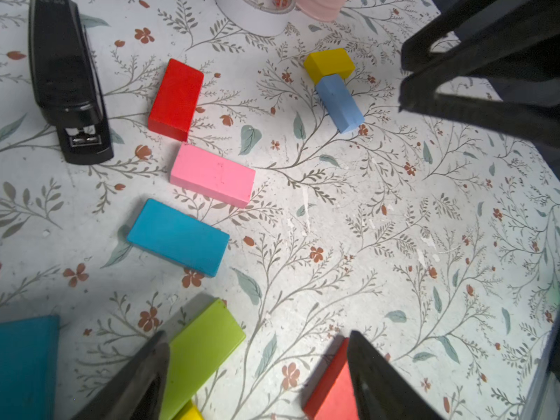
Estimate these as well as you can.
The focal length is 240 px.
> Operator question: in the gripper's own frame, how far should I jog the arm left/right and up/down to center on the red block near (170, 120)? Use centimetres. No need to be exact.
The in-plane displacement from the gripper axis to the red block near (170, 120) amounts to 7 centimetres to the left and 6 centimetres up.
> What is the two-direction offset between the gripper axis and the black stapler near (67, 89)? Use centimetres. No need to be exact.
The in-plane displacement from the gripper axis to the black stapler near (67, 89) amounts to 10 centimetres to the left and 8 centimetres up.
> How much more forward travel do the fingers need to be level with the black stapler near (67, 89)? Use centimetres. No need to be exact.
About 8 centimetres.
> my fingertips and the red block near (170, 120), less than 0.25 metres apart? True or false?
true
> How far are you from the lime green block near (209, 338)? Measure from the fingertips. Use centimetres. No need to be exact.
The lime green block near (209, 338) is 6 centimetres away.
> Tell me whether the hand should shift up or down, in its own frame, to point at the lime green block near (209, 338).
For pointing at the lime green block near (209, 338), the required vertical shift in the gripper's own frame is down.
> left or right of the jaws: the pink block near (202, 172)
Looks like left.
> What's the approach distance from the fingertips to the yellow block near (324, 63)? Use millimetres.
247 millimetres forward.
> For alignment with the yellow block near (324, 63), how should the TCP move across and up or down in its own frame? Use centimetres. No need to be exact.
Aligning the claw with the yellow block near (324, 63) in the gripper's frame takes 8 centimetres to the right and 11 centimetres up.
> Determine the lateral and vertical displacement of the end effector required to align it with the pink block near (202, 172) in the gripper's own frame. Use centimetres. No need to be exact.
To center the pink block near (202, 172) on the tool axis, the gripper moves 4 centimetres to the left and 3 centimetres up.
